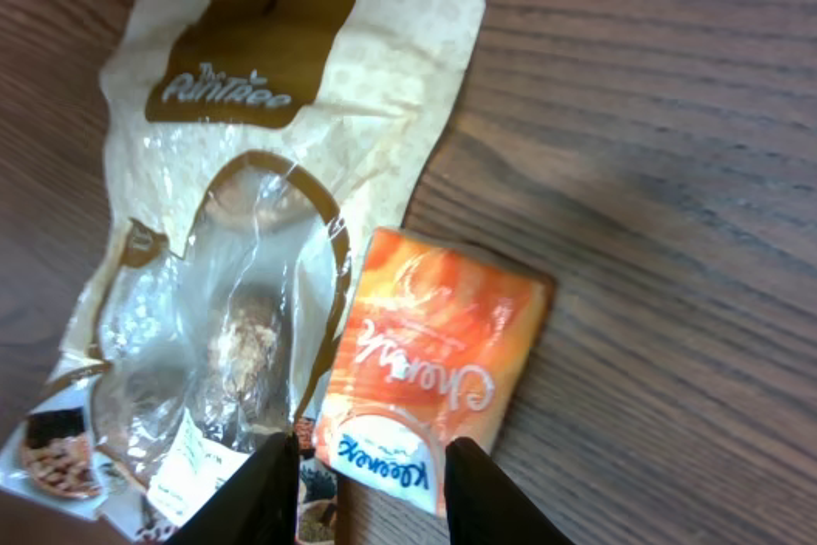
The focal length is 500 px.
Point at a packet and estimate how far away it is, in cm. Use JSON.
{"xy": [447, 311], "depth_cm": 14.1}
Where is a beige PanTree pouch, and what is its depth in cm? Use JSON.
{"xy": [282, 98], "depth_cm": 16.3}
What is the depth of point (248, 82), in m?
0.17
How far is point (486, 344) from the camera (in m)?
0.14
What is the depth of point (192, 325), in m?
0.19
